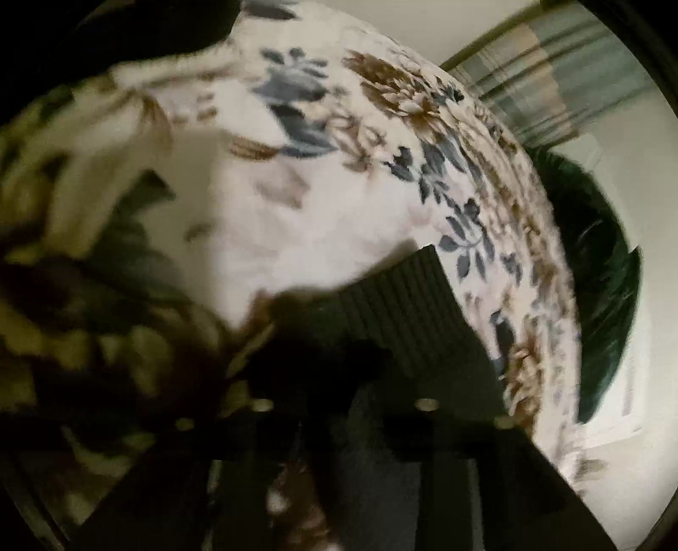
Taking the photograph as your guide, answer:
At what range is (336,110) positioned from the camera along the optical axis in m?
0.12

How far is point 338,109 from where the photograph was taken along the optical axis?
0.396 ft

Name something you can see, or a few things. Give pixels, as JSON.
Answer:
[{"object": "striped curtain", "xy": [551, 76]}, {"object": "dark green cushion", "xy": [593, 276]}, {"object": "white bedspread", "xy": [296, 190]}]

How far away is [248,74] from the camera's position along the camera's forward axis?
0.09 m

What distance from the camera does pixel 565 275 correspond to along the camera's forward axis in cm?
35.9

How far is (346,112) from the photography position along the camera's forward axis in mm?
124

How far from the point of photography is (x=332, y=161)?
10.8 centimetres
